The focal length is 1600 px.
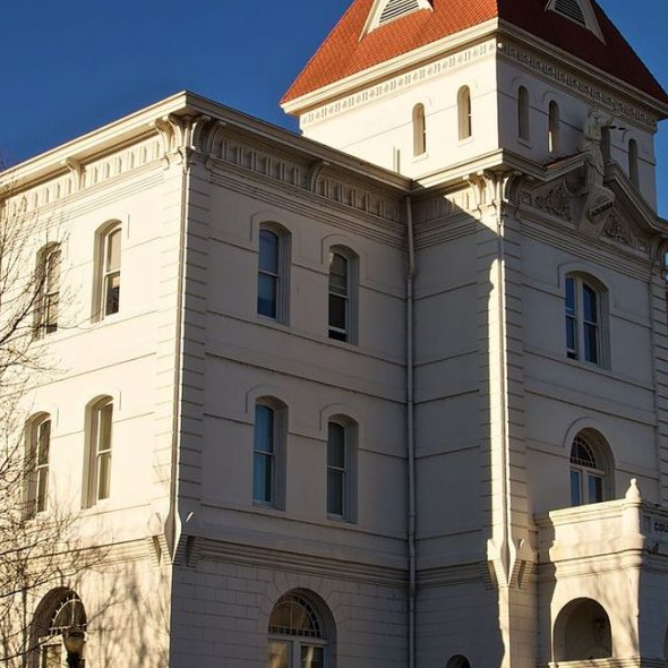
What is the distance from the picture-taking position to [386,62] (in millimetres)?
39084

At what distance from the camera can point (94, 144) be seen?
34.0 meters

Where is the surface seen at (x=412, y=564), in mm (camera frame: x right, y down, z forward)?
(1693, 4951, 34514)

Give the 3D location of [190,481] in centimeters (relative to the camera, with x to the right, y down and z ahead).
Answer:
(-274, 282, 3063)

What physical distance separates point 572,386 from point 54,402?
38.1 feet

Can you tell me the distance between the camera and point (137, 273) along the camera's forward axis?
32773 millimetres

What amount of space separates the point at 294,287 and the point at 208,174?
316 cm

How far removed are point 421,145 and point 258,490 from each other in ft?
34.1

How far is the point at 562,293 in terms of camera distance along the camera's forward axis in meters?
36.7

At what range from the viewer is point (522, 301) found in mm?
35449

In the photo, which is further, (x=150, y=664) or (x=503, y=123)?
(x=503, y=123)

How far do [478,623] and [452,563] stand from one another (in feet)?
4.61

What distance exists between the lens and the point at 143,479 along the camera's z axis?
31.4 metres

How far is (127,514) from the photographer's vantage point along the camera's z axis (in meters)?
31.4

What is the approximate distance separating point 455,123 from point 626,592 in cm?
1199

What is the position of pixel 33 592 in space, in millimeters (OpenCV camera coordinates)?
(-6159, 5296, 32927)

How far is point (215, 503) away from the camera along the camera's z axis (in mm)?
31019

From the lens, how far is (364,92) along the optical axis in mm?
39856

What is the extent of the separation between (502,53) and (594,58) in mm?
3812
